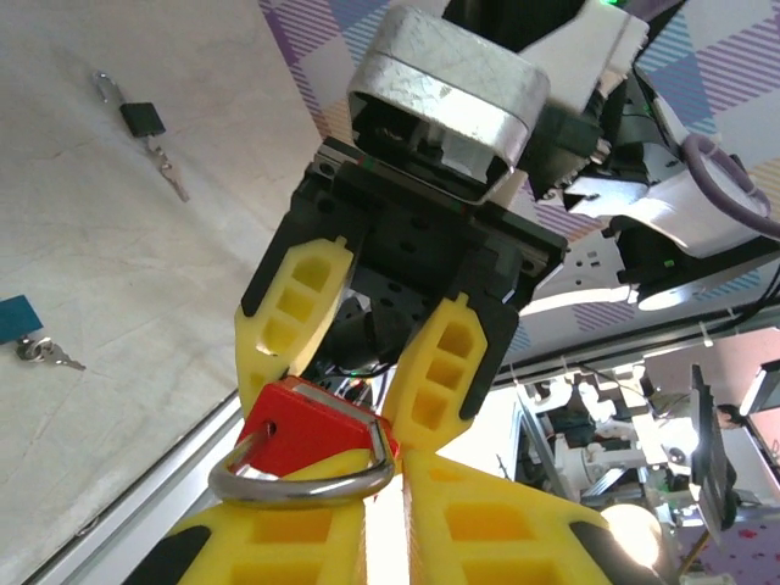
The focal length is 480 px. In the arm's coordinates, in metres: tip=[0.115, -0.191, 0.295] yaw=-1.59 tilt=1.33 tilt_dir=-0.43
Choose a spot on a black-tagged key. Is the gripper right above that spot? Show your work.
Black-tagged key: at (144, 120)
Going straight down, the gripper lands: left of the picture
Offset right in the picture ≈ 0.017 m
Offset up in the picture ≈ 0.361 m
Picture right, in the arm's axes = (cos(yaw), sin(yaw)) = (cos(-1.59), sin(-1.59)) = (-0.019, -1.000)
Picture up, in the arm's axes = (-sin(yaw), cos(yaw)) = (1.000, -0.019)
Move = offset right × picture right + offset up × picture up = 0.017 × (-0.019, -1.000) + 0.361 × (1.000, -0.019) = (0.361, -0.024) m
Target = tip + move = (0.115, -0.191) + (0.361, -0.024) = (0.476, -0.215) m
Distance to move = √(0.361² + (-0.024)²) = 0.362 m
Lined up (within 0.02 m)? 0.362 ≥ 0.02, so no
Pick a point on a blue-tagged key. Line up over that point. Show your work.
Blue-tagged key: at (24, 327)
Going straight down, the gripper lands: left of the picture
Offset right in the picture ≈ 0.012 m
Offset up in the picture ≈ 0.136 m
Picture right, in the arm's axes = (cos(yaw), sin(yaw)) = (cos(-1.59), sin(-1.59)) = (-0.019, -1.000)
Picture up, in the arm's axes = (-sin(yaw), cos(yaw)) = (1.000, -0.019)
Move = offset right × picture right + offset up × picture up = 0.012 × (-0.019, -1.000) + 0.136 × (1.000, -0.019) = (0.136, -0.015) m
Target = tip + move = (0.115, -0.191) + (0.136, -0.015) = (0.251, -0.206) m
Distance to move = √(0.136² + (-0.015)²) = 0.137 m
Lined up before the move (within 0.02 m)? 0.137 ≥ 0.02, so no
